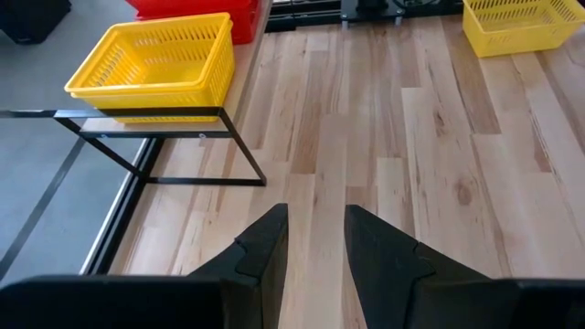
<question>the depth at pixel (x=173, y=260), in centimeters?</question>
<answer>About 40.2 cm.</answer>
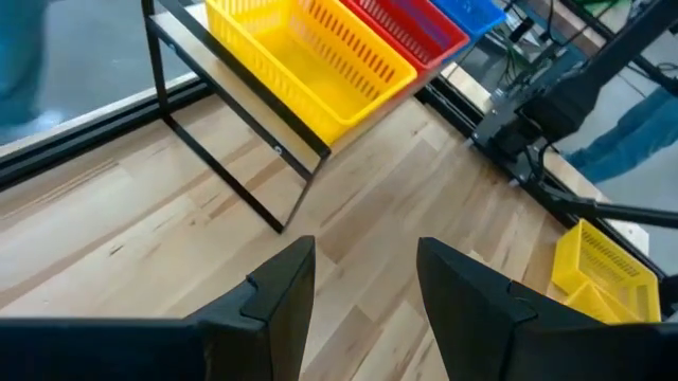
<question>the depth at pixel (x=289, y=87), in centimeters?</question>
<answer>About 25.0 cm.</answer>
